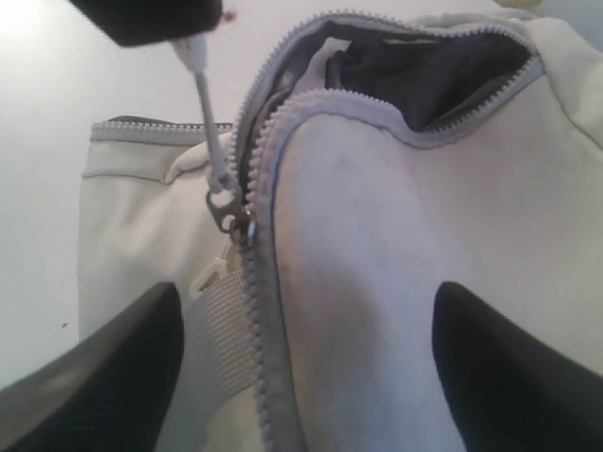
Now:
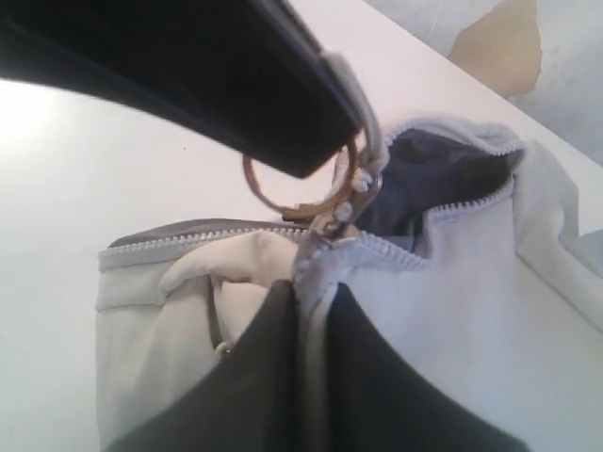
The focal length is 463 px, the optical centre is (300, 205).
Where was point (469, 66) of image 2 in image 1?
out of view
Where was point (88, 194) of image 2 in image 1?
[42, 100]
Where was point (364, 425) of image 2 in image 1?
on the gripper
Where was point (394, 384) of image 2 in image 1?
on the gripper
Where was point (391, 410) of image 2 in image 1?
on the gripper
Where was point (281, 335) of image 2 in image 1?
on the gripper
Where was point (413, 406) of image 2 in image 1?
on the gripper
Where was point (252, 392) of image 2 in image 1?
on the gripper
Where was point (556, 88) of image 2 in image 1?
out of view
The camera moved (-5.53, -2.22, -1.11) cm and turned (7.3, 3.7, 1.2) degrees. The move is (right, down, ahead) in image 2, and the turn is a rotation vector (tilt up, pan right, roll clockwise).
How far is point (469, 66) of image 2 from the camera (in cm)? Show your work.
In image 1: out of view, so can't triangulate
Depth ≈ 60.0 cm
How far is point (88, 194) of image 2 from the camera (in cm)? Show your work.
In image 1: (42, 100)
Lens distortion: small
Without the rotation = (42, 100) rotated by (-7.3, -3.7, -1.2) degrees = (5, 164)
Disparity in x = 5 − 88 = -83 px
Pixels from centre = 5 − 300 = -295 px
Depth = (focal length × move right − pixels from centre × move ahead) ÷ disparity = (463 × (-5.53) − (-295) × (-1.11)) ÷ (-83) = (-2560.39 − 327.45) ÷ (-83) = -2887.84 ÷ (-83) = 34.8 cm
